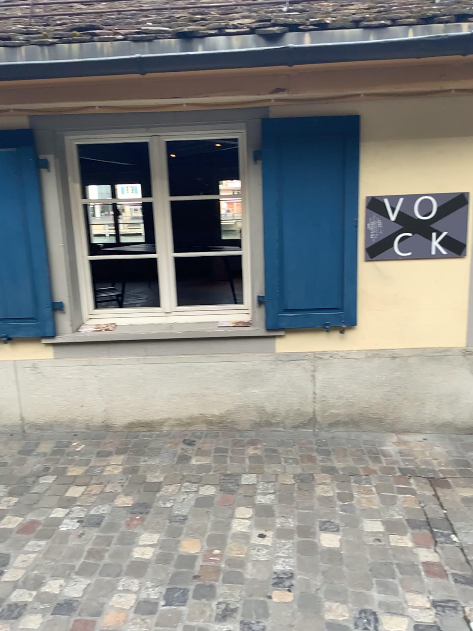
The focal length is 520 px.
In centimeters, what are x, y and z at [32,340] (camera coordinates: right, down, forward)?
(-129, 20, 330)

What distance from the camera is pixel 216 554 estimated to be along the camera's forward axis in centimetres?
226

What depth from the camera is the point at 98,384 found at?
338 centimetres

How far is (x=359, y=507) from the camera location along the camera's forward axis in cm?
257

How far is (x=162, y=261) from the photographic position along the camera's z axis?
3.48m

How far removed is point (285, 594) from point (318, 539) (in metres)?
0.36

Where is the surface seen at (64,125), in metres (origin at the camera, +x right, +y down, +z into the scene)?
(-1.04, -1.11, 3.16)

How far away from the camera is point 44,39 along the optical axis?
2.68 m

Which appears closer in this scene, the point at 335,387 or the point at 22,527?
the point at 22,527

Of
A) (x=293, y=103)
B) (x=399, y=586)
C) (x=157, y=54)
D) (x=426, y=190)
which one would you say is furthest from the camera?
(x=426, y=190)

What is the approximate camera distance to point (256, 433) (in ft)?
11.0

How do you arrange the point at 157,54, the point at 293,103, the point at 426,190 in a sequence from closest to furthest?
the point at 157,54, the point at 293,103, the point at 426,190

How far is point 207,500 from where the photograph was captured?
266 centimetres

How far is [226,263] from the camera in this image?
138 inches

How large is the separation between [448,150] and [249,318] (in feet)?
5.13

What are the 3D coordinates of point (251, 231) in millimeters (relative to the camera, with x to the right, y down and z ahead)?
(96, -467, 3170)

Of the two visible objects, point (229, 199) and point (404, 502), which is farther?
point (229, 199)

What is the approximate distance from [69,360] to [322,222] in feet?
5.96

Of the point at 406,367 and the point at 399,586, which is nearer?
the point at 399,586

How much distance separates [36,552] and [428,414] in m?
2.44

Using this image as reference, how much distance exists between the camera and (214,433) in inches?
133

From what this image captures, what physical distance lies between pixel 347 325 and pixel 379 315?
0.70 feet

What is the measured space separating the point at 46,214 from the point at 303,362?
6.04 feet
